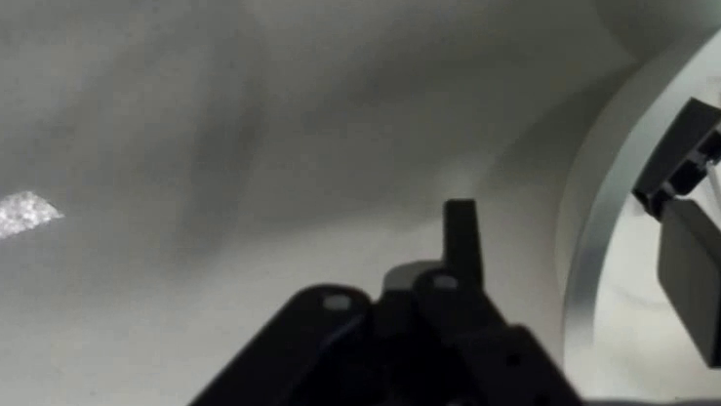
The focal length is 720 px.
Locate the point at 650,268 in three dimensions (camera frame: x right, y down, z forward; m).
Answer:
(0.091, 0.021, 0.219)

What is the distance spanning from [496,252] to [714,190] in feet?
0.244

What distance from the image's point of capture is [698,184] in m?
0.203

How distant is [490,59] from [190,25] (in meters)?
0.075

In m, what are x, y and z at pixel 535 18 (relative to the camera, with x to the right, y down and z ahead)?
(0.046, -0.049, 0.183)

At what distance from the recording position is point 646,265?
0.715 ft

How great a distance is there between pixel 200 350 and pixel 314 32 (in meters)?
0.087

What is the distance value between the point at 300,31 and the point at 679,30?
0.110m

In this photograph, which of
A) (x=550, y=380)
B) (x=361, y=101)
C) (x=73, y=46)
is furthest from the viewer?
(x=361, y=101)

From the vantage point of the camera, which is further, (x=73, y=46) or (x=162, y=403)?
(x=162, y=403)

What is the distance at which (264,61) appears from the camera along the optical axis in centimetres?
17.1

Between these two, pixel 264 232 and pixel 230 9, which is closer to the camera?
pixel 230 9

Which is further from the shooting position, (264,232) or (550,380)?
(264,232)

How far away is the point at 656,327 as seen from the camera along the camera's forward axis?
0.737 ft

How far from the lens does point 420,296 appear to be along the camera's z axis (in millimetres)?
123

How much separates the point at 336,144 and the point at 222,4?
0.043m

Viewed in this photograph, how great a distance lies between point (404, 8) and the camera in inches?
6.85

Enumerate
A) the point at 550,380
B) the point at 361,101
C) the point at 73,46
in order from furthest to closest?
the point at 361,101 > the point at 73,46 > the point at 550,380

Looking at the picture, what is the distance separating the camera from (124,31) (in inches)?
6.33

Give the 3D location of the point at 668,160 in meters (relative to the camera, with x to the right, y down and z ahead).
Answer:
(0.088, -0.012, 0.196)

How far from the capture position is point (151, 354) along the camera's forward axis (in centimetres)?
19.0

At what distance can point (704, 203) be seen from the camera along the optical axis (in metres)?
0.215

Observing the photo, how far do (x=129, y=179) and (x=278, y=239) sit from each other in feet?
0.127
